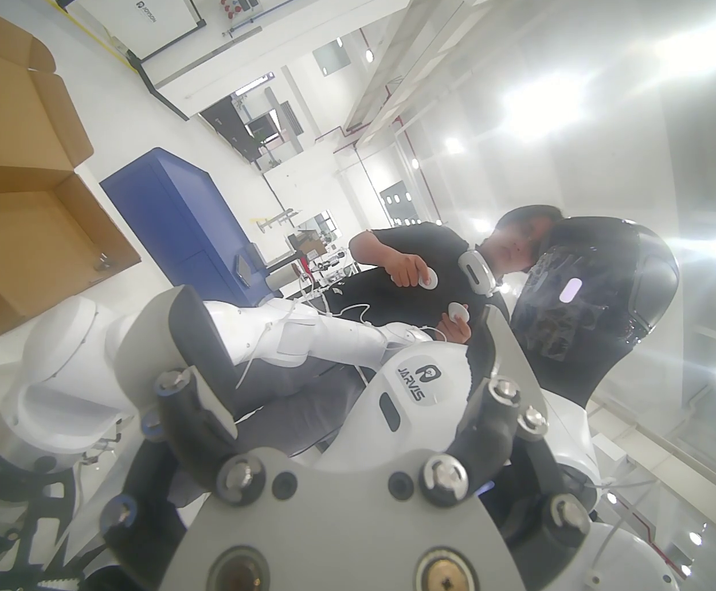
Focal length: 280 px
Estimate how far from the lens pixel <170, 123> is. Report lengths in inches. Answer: 142.8 in.
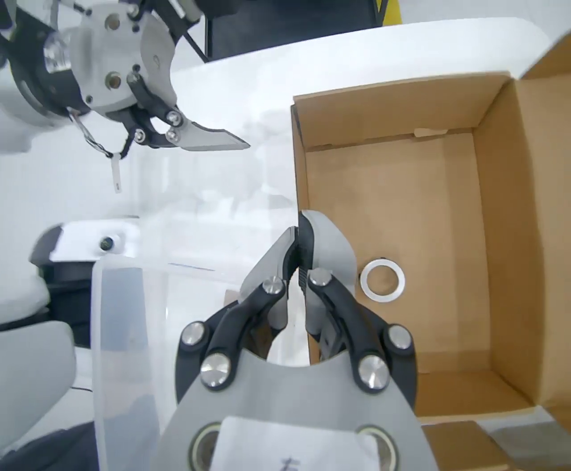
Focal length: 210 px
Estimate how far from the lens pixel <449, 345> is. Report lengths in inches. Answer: 9.5 in.
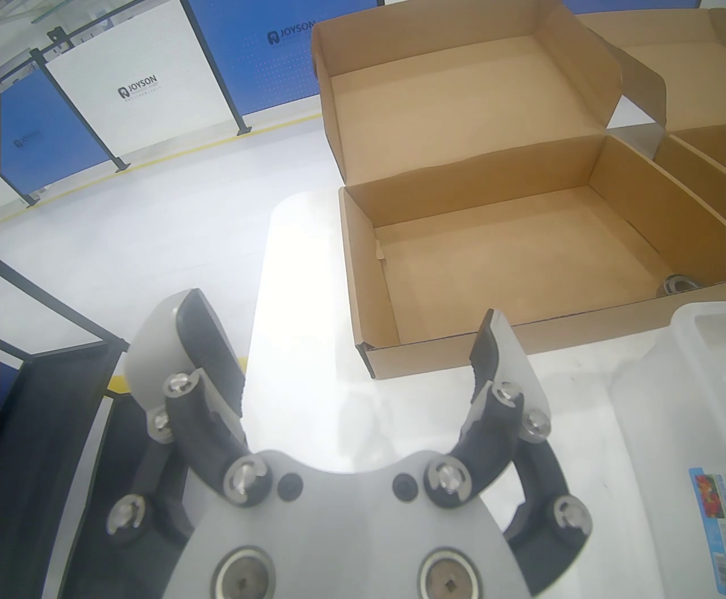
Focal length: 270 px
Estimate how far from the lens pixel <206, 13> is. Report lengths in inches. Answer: 74.2 in.
